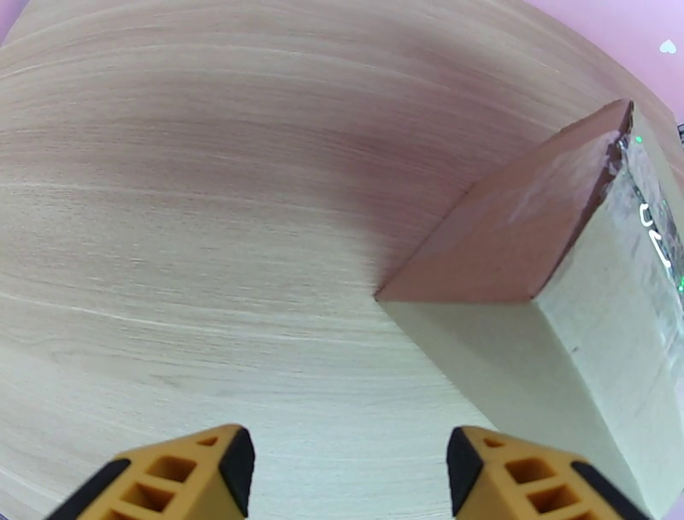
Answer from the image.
| depth of the spot at 339,121 | 253 millimetres |
| estimated depth of the spot at 85,317 | 204 millimetres |
| range to the spot at 597,80 | 335 millimetres |
| line length the spot at 109,432 to the spot at 288,75 | 307 millimetres |
